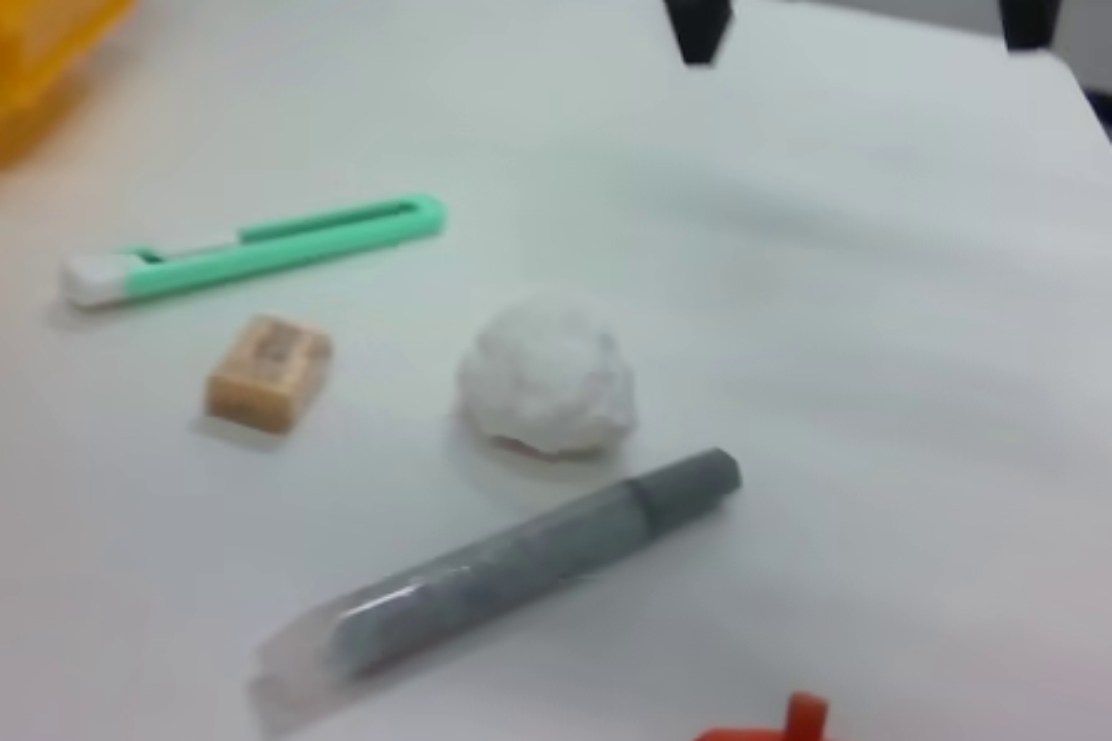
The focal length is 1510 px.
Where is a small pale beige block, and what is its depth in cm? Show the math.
Pixel: (268, 380)
Endpoints: (223, 359), (317, 391)
Apparent span = √((317 − 223)² + (391 − 359)²) = 99 px
Physical span ≈ 2.5 cm
Distance from the camera = focal length × physical span ÷ apparent span = 1510 × 2.5 ÷ 99 = 38.1 cm
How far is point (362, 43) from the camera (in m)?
0.600
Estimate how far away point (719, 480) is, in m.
0.359
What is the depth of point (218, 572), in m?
0.323
